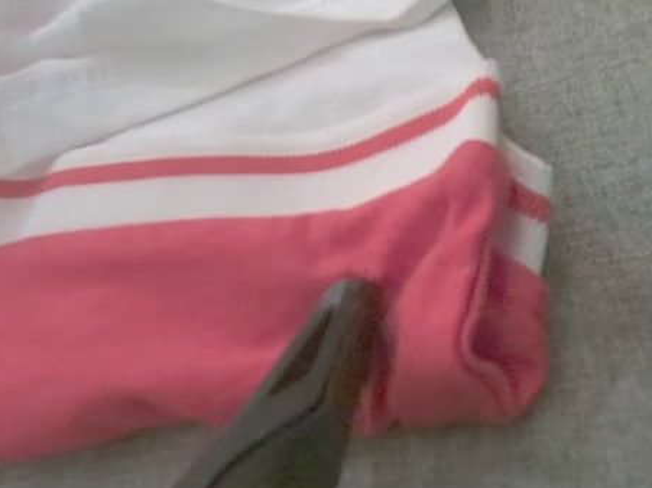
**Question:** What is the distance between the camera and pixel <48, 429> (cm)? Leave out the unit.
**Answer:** 11.8

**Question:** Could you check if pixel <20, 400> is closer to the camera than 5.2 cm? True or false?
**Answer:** false

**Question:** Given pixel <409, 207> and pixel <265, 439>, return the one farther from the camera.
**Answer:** pixel <409, 207>

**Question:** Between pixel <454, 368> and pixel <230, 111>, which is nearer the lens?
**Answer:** pixel <454, 368>

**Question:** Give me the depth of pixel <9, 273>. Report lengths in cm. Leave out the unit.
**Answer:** 13.4

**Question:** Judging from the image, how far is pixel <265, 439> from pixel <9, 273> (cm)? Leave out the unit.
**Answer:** 7.1

